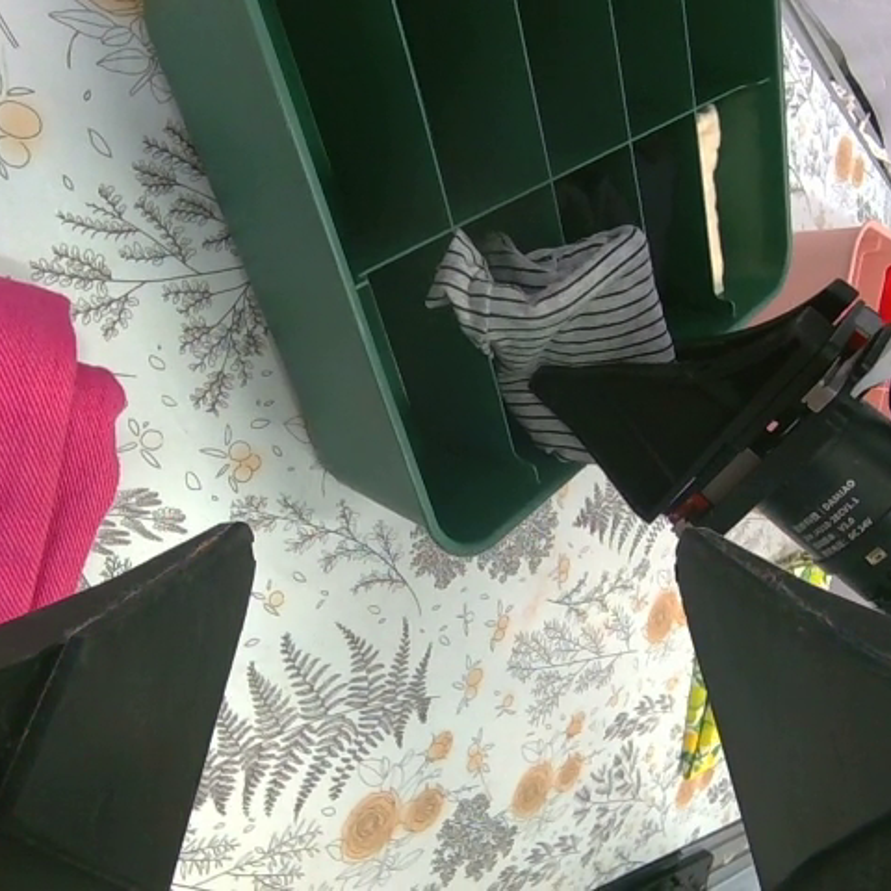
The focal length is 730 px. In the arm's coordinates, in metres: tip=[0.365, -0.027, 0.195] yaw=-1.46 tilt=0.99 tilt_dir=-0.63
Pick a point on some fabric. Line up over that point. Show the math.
Fabric: pixel (4, 455)
Going straight down, the gripper lands at: (131, 430)
Error right in the picture ≈ -0.052 m
Error up in the picture ≈ 0.006 m (measured in the arm's xy plane; from this camera angle, the point appears below the landing spot)
Picture right, in the arm's axes = (cos(yaw), sin(yaw)) = (cos(-1.46), sin(-1.46)) = (0.111, -0.994)
Picture up, in the arm's axes = (-sin(yaw), cos(yaw)) = (0.994, 0.111)
Move = error right * picture right + error up * picture up = -0.052 * (0.111, -0.994) + 0.006 * (0.994, 0.111) = (0.000, 0.052) m
New position = tip + move = (0.365, -0.027) + (0.000, 0.052) = (0.365, 0.025) m
Length of the move = sqrt(0.000^2 + 0.052^2) = 0.052 m
Lined up before moving (within 0.02 m)? 0.052 >= 0.02, so no
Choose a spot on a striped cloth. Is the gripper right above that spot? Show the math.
Striped cloth: pixel (578, 305)
Going straight down, the gripper lands at: (131, 430)
Error right in the picture ≈ 0.135 m
Error up in the picture ≈ 0.045 m
Picture right, in the arm's axes = (cos(yaw), sin(yaw)) = (cos(-1.46), sin(-1.46)) = (0.111, -0.994)
Picture up, in the arm's axes = (-sin(yaw), cos(yaw)) = (0.994, 0.111)
Move = error right * picture right + error up * picture up = 0.135 * (0.111, -0.994) + 0.045 * (0.994, 0.111) = (0.060, -0.129) m
New position = tip + move = (0.365, -0.027) + (0.060, -0.129) = (0.425, -0.156) m
Length of the move = sqrt(0.060^2 + (-0.129)^2) = 0.142 m
Lined up (within 0.02 m)? 0.142 >= 0.02, so no
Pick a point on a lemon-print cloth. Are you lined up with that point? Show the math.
Lemon-print cloth: pixel (440, 723)
Going straight down, the gripper lands at: (131, 430)
Error right in the picture ≈ 0.159 m
Error up in the picture ≈ -0.194 m
Picture right, in the arm's axes = (cos(yaw), sin(yaw)) = (cos(-1.46), sin(-1.46)) = (0.111, -0.994)
Picture up, in the arm's axes = (-sin(yaw), cos(yaw)) = (0.994, 0.111)
Move = error right * picture right + error up * picture up = 0.159 * (0.111, -0.994) + (-0.194) * (0.994, 0.111) = (-0.175, -0.180) m
New position = tip + move = (0.365, -0.027) + (-0.175, -0.180) = (0.190, -0.207) m
Length of the move = sqrt((-0.175)^2 + (-0.180)^2) = 0.251 m
Lined up (within 0.02 m)? 0.251 >= 0.02, so no
